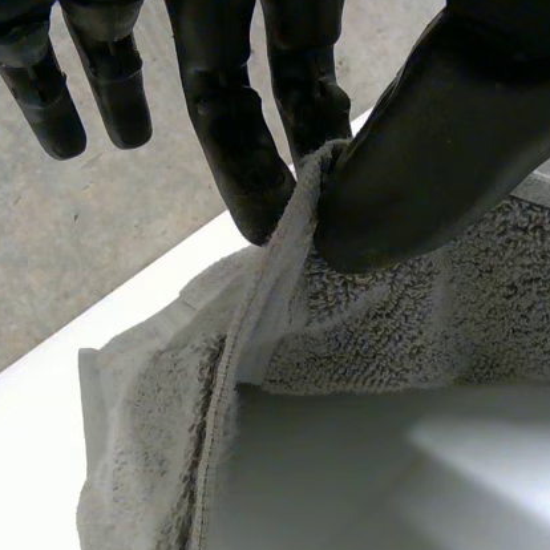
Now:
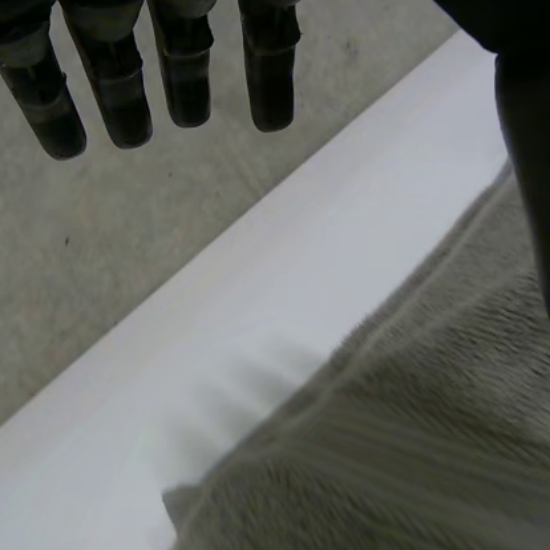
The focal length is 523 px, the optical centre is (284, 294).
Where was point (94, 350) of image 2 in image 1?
[91, 310]
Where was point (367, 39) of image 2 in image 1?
[359, 57]
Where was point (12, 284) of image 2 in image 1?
[28, 249]
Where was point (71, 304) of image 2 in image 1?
[75, 270]
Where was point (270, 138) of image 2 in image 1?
hidden
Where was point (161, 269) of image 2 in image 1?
[155, 247]
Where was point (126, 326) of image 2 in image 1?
[120, 293]
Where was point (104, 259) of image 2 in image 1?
[106, 235]
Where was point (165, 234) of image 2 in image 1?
[160, 218]
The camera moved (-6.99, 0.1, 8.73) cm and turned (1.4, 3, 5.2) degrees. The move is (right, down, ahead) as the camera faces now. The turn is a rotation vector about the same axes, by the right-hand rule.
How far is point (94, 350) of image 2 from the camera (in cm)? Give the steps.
Match in image 1: (91, 310)
Lens distortion: small
With the camera's turn undone = (91, 310) rotated by (-1.4, -3, -5.2) degrees = (62, 342)
Disparity in x = 62 - 94 = -32 px
Pixels from centre = 62 - 284 = -222 px
Depth = (focal length * move right - pixels from centre * move ahead) / disparity = (523 * (-6.99) - (-222) * 8.73) / (-32) = (-3655.77 - (-1938.06)) / (-32) = -1717.71 / (-32) = 53.7 cm
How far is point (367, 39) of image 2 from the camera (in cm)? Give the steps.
Match in image 1: (359, 57)
Lens distortion: small
With the camera's turn undone = (359, 57) rotated by (-1.4, -3, -5.2) degrees = (310, 69)
Disparity in x = 310 - 367 = -57 px
Pixels from centre = 310 - 284 = 26 px
Depth = (focal length * move right - pixels from centre * move ahead) / disparity = (523 * (-6.99) - 26 * 8.73) / (-57) = (-3655.77 - 226.98) / (-57) = -3882.75 / (-57) = 68.1 cm
